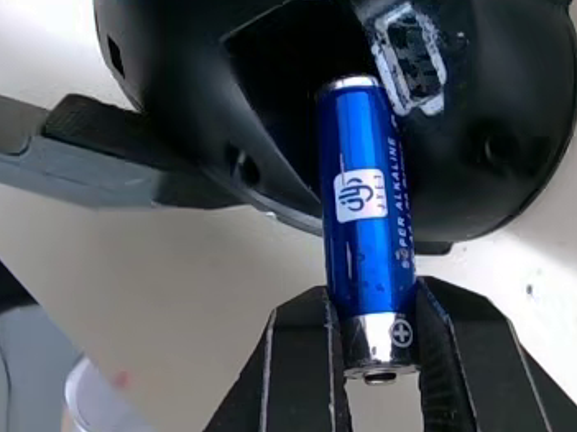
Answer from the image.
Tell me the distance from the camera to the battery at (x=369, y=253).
9.6 cm

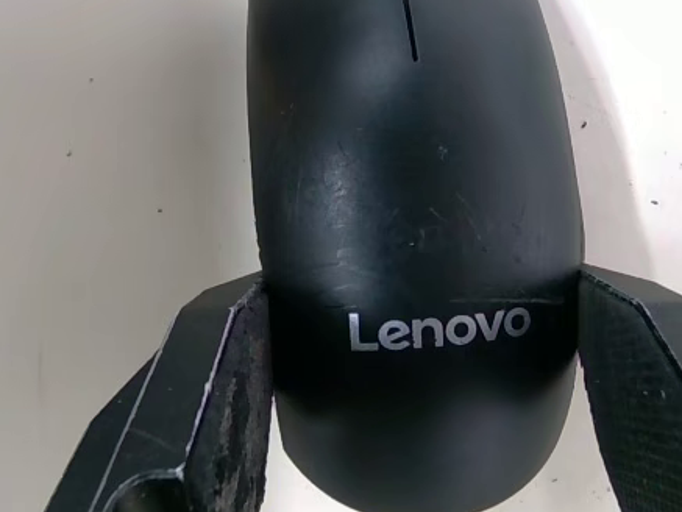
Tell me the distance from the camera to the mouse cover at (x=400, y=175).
8.8 cm

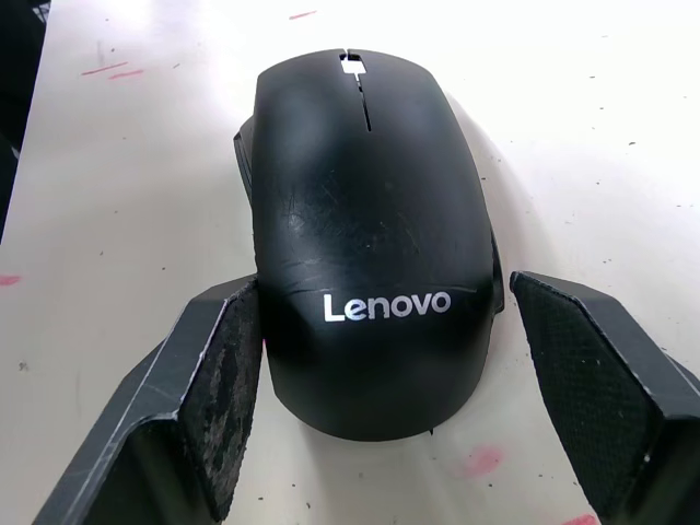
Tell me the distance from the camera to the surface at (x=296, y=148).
11.2 cm

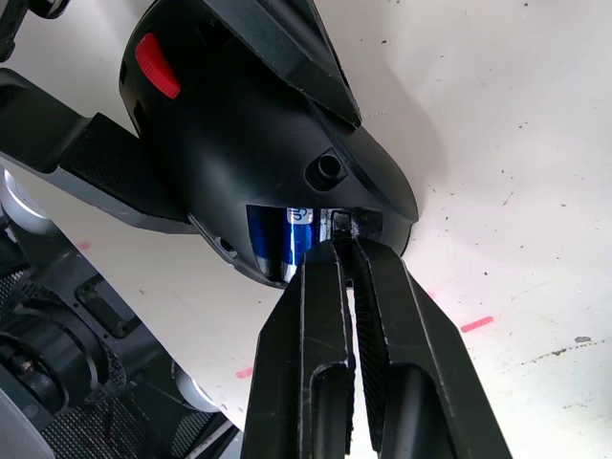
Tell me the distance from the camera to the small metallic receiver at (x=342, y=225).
10.8 cm

